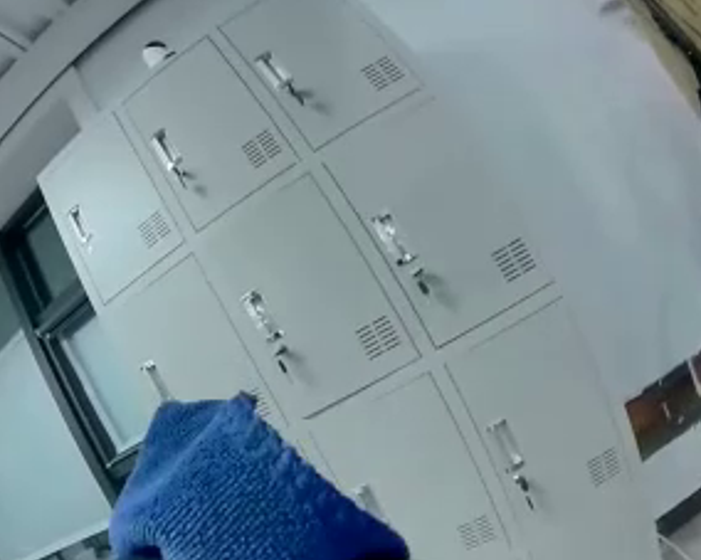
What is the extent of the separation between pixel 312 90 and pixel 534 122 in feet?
2.774

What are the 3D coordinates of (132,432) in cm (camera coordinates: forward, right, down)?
(149.4, -105.1, 72.6)

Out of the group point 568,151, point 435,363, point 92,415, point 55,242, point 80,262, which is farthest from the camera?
point 55,242

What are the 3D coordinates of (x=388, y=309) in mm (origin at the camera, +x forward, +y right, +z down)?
(723, 73, 55)

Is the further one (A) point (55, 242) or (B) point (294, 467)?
(A) point (55, 242)

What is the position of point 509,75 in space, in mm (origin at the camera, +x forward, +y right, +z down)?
(1281, 565, -711)

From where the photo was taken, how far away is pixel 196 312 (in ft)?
2.439

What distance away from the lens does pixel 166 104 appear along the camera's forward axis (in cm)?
81.0

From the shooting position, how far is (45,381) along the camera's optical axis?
4.727ft

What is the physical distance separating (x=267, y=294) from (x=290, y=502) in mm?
685

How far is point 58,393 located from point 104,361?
31.7cm

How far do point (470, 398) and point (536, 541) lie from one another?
0.353 metres

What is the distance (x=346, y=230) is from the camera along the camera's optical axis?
0.745 meters

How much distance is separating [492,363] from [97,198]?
958mm

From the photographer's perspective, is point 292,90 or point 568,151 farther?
point 568,151

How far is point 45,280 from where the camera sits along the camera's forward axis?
1.696 m

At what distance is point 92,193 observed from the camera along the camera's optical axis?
0.798 meters

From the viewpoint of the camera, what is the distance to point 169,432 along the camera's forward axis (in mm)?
99

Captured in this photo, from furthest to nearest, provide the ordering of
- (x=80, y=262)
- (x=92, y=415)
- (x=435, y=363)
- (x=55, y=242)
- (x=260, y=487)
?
1. (x=55, y=242)
2. (x=92, y=415)
3. (x=80, y=262)
4. (x=435, y=363)
5. (x=260, y=487)

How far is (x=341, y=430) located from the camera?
700 millimetres

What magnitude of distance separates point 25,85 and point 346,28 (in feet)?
5.371

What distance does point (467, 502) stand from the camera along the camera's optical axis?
674mm

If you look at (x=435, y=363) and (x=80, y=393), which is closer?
(x=435, y=363)
